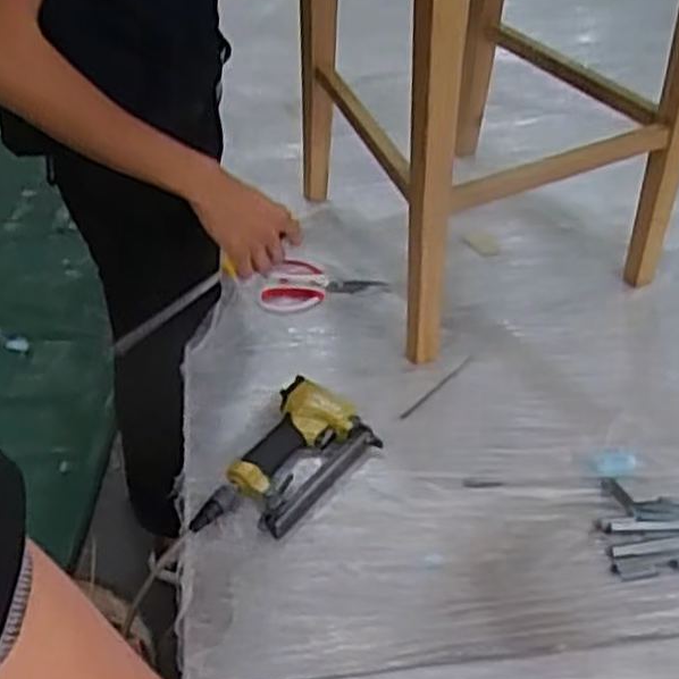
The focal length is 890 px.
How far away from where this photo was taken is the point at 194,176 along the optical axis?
0.94 m

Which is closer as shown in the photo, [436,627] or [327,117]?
[436,627]

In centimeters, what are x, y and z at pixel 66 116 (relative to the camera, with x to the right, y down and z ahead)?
(-27.2, -22.1, 90.0)

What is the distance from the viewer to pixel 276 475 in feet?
3.34

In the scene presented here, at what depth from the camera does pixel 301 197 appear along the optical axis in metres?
1.46

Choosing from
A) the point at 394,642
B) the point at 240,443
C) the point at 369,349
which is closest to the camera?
the point at 394,642

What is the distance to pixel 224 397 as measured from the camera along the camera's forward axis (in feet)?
3.73

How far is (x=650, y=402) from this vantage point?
1089 mm

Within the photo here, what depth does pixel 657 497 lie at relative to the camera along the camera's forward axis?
99.6 cm

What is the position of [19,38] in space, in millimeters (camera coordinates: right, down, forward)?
(-302, -283, 859)

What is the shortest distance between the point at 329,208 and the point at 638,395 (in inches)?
21.77

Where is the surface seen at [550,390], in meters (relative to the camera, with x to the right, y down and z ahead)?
(0.261, 0.064, 1.110)

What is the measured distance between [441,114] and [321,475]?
0.42 meters

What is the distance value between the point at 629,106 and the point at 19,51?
2.482ft

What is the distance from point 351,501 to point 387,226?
0.54 m

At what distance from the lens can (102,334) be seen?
2092 mm

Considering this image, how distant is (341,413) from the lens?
3.491ft

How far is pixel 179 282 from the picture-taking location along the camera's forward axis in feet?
3.44

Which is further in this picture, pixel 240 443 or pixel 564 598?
pixel 240 443

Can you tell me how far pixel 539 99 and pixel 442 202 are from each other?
668 millimetres

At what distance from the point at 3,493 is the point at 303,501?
72.0 centimetres

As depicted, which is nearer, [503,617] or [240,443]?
[503,617]

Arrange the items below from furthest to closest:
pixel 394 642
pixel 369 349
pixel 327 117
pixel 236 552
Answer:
pixel 327 117 > pixel 369 349 > pixel 236 552 > pixel 394 642
